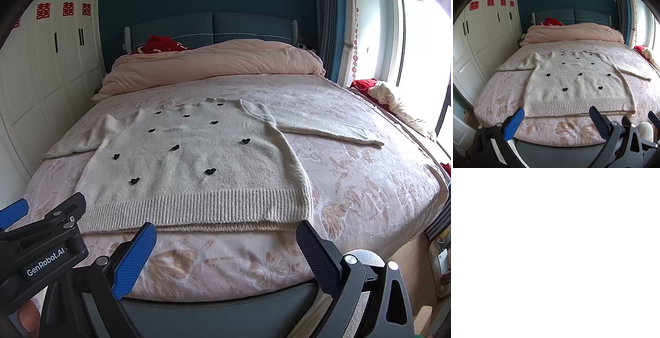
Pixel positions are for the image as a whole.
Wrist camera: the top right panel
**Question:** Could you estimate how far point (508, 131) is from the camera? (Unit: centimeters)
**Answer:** 6.3 centimeters

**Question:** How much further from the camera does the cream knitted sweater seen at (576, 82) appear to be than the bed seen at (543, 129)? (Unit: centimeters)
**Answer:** 12.0 centimeters

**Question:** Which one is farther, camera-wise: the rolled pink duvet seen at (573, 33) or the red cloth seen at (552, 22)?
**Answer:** the red cloth

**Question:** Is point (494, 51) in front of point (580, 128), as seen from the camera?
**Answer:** nope

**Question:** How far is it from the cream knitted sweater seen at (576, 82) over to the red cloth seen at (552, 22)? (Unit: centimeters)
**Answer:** 132.5 centimeters

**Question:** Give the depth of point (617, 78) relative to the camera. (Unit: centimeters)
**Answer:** 32.2 centimeters

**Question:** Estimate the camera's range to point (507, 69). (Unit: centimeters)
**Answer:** 48.3 centimeters

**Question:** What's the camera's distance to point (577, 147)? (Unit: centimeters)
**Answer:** 18.9 centimeters

